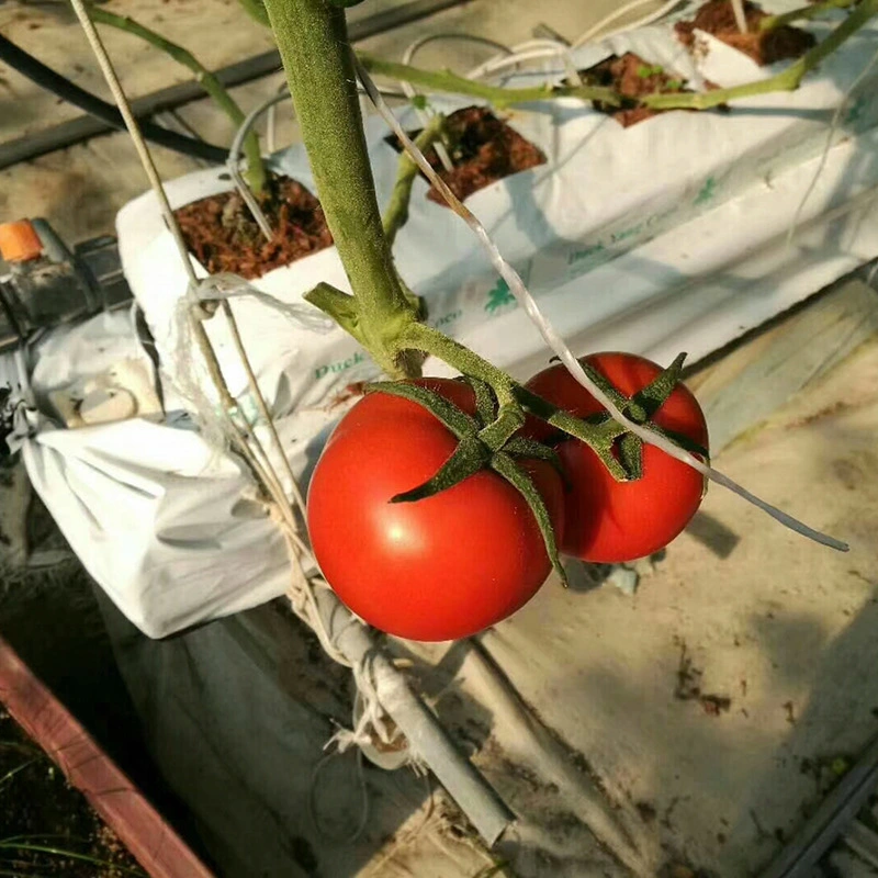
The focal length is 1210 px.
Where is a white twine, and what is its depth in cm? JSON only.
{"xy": [558, 338], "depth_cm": 31.8}
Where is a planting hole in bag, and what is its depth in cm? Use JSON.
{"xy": [479, 153], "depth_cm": 70.5}
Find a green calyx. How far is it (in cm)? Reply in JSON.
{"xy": [481, 450], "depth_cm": 32.9}
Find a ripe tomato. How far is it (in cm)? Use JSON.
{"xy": [424, 537], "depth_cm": 33.4}
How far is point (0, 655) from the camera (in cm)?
63.8
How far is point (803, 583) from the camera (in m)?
0.825
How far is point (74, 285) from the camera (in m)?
0.718
